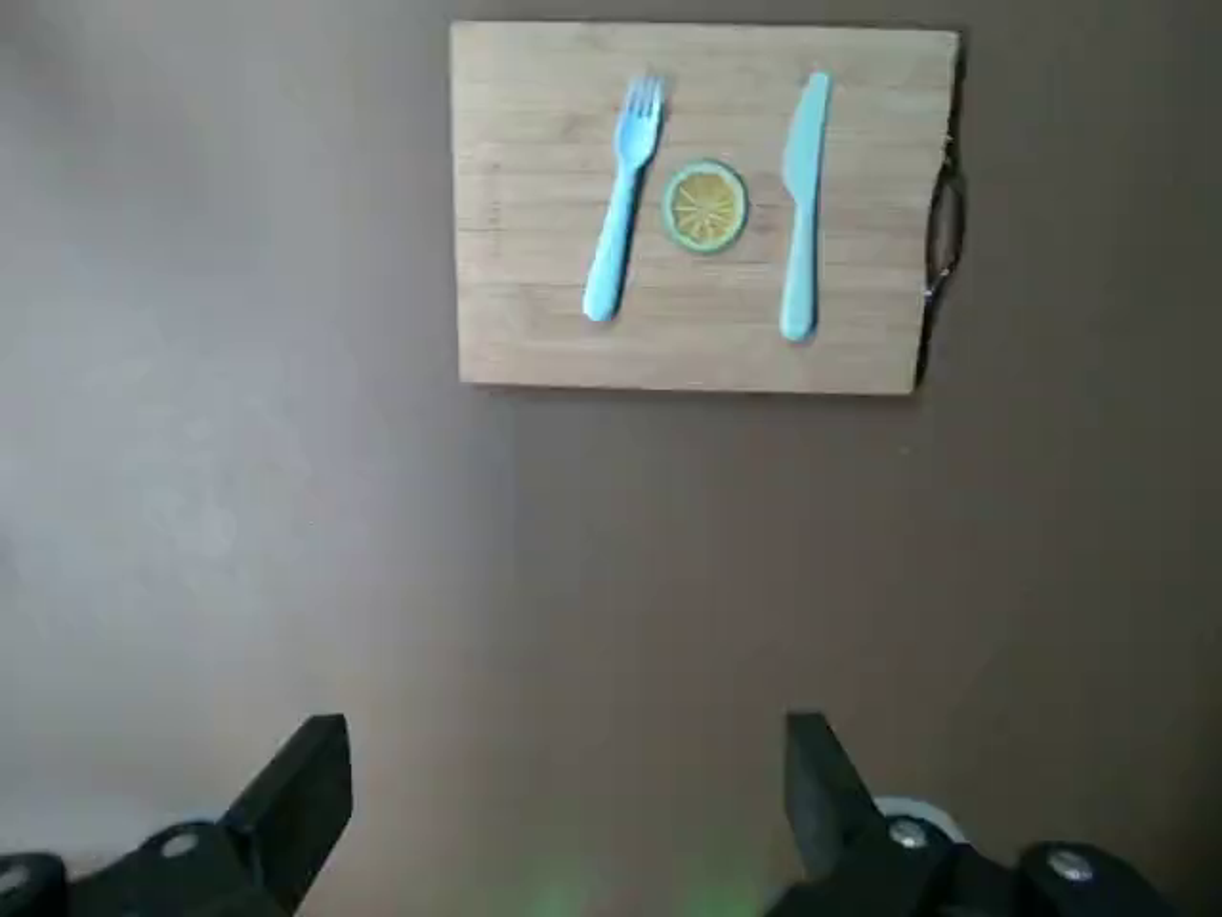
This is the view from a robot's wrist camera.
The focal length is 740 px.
- How wide should I open the fingers to get around the lemon slice?
- The lemon slice: about 5.9cm.
- How far from the camera would you say the wooden cutting board is?
- It's 52.3cm away.
- From this vantage point, how far off is the turquoise fork?
- Depth: 50.2cm.
